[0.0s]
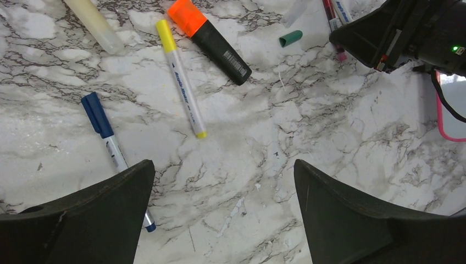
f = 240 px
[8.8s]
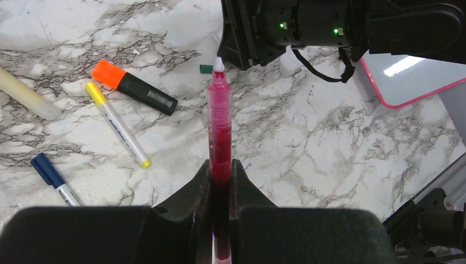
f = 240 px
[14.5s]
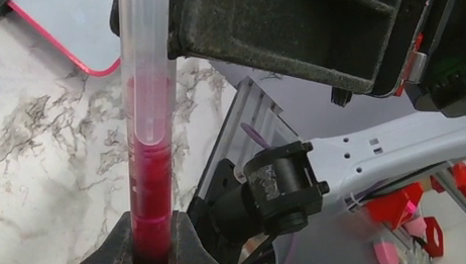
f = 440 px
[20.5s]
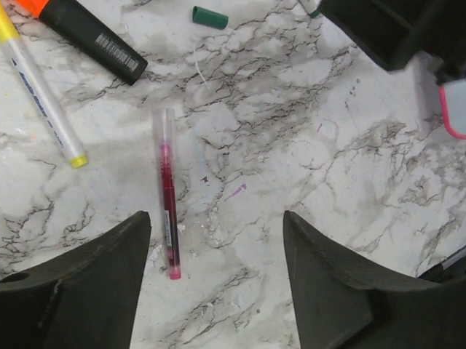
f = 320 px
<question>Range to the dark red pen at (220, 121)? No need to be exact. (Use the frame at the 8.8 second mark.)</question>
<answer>0.09 meters</answer>
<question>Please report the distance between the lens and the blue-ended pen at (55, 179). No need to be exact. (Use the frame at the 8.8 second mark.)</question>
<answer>0.25 meters</answer>
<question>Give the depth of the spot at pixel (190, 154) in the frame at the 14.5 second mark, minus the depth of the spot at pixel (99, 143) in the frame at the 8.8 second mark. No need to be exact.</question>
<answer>0.30 meters</answer>
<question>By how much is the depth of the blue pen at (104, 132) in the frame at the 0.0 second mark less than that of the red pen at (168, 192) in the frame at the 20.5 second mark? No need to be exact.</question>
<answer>0.05 meters</answer>
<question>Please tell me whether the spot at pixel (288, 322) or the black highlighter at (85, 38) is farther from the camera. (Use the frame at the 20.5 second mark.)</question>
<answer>the spot at pixel (288, 322)</answer>
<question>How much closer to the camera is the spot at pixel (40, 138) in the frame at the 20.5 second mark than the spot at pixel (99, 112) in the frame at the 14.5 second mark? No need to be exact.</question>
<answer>0.28 meters</answer>
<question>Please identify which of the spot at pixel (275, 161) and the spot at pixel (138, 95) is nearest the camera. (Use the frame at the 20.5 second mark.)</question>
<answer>the spot at pixel (138, 95)</answer>
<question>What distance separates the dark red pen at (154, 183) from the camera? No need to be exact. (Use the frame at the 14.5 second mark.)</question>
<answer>0.10 meters</answer>
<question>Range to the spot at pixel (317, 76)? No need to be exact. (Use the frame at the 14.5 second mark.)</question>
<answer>0.12 meters</answer>
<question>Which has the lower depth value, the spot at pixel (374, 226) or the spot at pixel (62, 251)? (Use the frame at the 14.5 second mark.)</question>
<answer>the spot at pixel (62, 251)</answer>
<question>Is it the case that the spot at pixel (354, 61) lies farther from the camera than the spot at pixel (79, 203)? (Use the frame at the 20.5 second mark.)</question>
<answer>yes</answer>
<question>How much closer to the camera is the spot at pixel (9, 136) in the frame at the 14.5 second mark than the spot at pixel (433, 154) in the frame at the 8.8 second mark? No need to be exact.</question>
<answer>0.12 meters</answer>
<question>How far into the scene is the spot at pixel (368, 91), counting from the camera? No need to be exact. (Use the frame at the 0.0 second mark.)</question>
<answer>0.37 meters</answer>
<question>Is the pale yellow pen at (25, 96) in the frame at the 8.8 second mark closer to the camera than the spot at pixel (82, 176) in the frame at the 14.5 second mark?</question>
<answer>yes</answer>
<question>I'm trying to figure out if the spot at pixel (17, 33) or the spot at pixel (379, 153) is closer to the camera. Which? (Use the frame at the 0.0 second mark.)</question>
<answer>the spot at pixel (17, 33)</answer>
